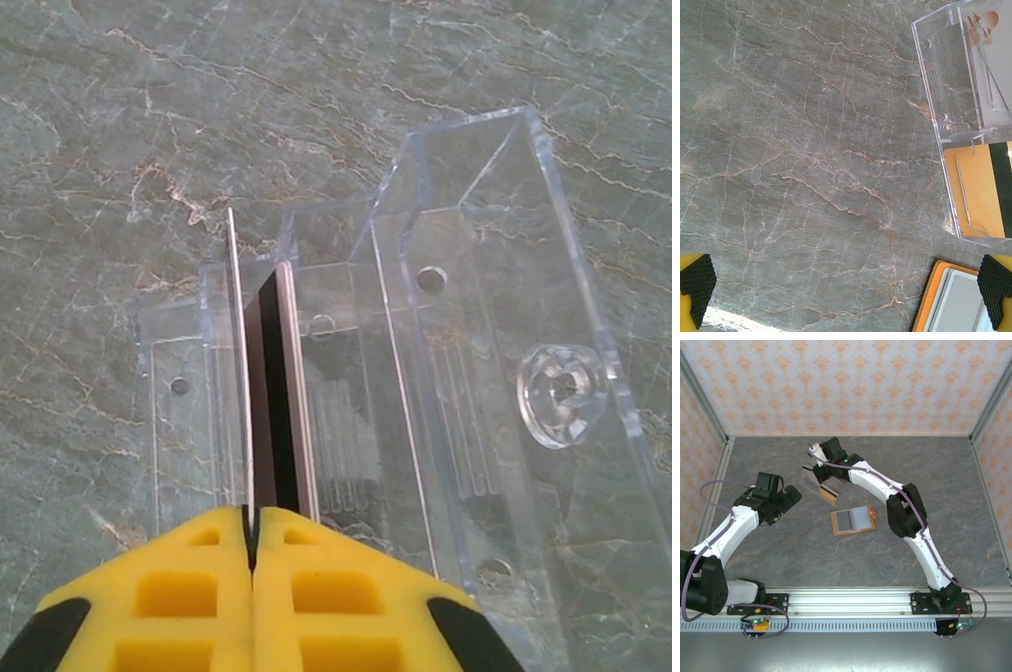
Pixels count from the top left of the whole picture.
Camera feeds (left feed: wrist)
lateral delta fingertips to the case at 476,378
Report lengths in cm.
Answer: Right 7.3 cm.
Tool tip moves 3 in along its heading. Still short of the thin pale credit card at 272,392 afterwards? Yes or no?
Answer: No.
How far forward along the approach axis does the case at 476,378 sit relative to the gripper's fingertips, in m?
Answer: About 0.088 m.
